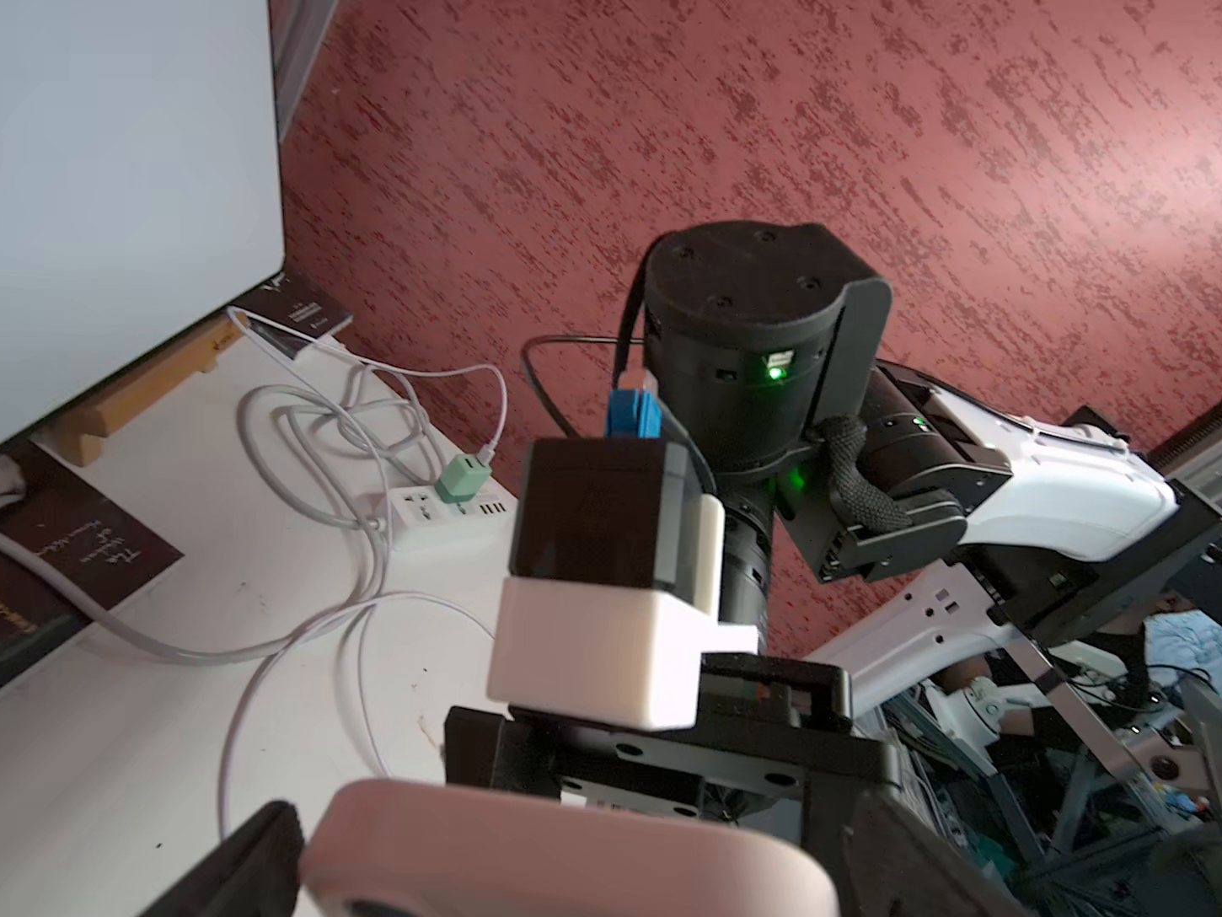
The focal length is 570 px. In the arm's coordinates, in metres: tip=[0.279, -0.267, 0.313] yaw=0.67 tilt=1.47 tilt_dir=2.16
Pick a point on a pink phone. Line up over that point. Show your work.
Pink phone: at (561, 885)
Where the gripper would land: below the picture
Offset right in the picture ≈ -0.013 m
Offset up in the picture ≈ -0.016 m, after correcting for the viewing angle (in raw pixels, the point is above the landing spot)
Picture right, in the arm's axes = (cos(yaw), sin(yaw)) = (cos(0.67), sin(0.67)) = (0.784, 0.621)
Picture up, in the arm's axes = (-sin(yaw), cos(yaw)) = (-0.621, 0.784)
Move = offset right × picture right + offset up × picture up = -0.013 × (0.784, 0.621) + (-0.016) × (-0.621, 0.784) = (0.000, -0.021) m
New position = tip + move = (0.279, -0.267) + (0.000, -0.021) = (0.279, -0.288) m
Length of the move = √(0.000² + (-0.021)²) = 0.021 m
Lined up before the move (within 0.02 m)? 0.021 ≥ 0.02, so no
